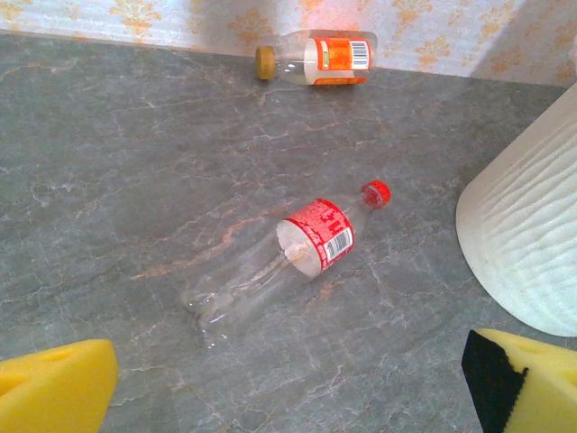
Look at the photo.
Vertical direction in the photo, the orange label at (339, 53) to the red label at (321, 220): down.
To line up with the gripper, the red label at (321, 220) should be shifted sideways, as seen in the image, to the left.
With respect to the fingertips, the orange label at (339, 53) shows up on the right side of the frame.
